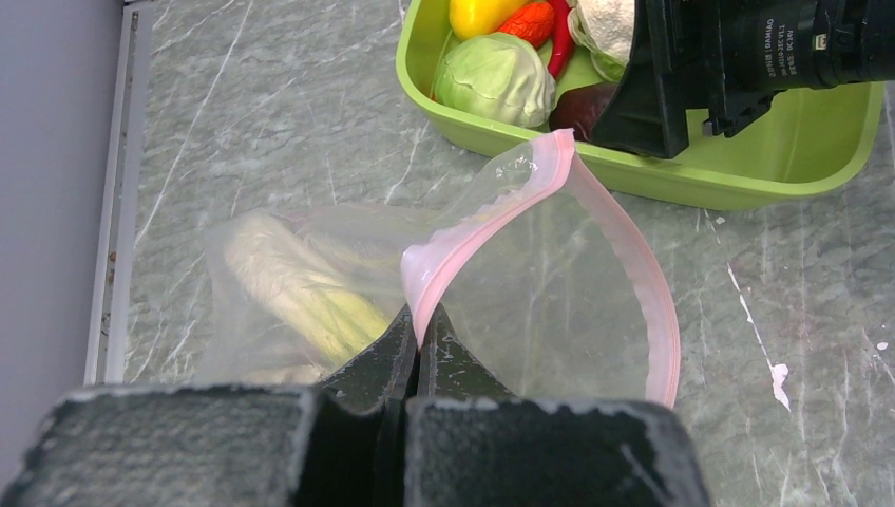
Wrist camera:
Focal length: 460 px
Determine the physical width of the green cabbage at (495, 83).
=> 9.1cm
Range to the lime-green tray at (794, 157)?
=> 37.5cm
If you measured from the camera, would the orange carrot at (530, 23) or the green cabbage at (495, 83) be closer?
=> the green cabbage
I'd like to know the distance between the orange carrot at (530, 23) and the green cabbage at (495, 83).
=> 12.8cm
